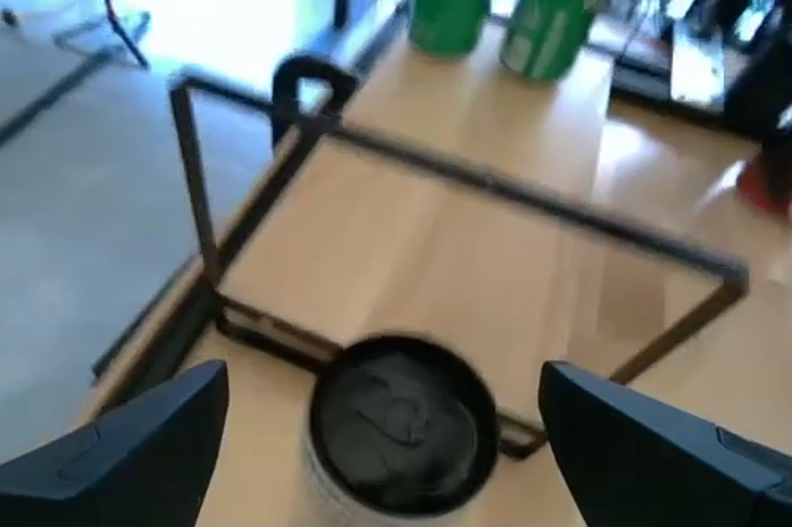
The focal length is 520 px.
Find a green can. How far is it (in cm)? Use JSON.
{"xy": [451, 32], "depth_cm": 43.6}
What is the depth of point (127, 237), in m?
1.419
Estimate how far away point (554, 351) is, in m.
0.290
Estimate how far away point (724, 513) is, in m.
0.062
